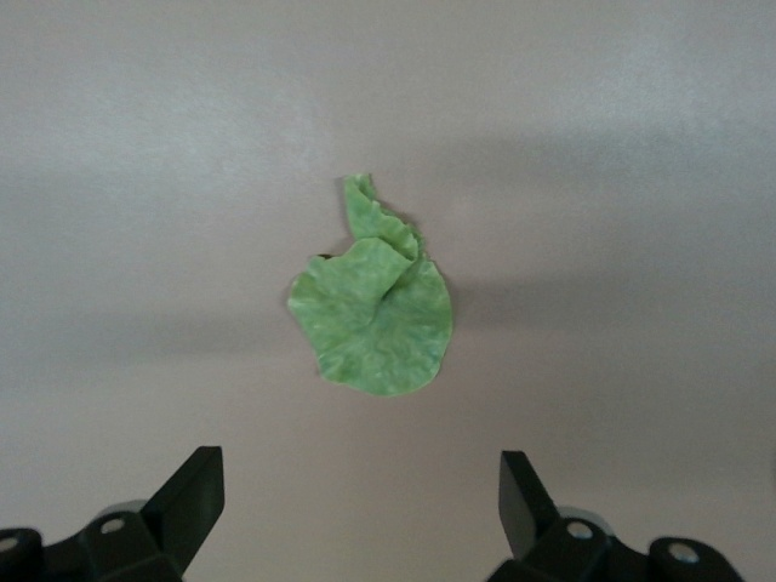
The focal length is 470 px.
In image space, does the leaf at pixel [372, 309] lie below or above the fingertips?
above
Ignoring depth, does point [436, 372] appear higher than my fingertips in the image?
yes
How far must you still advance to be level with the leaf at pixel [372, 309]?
153mm
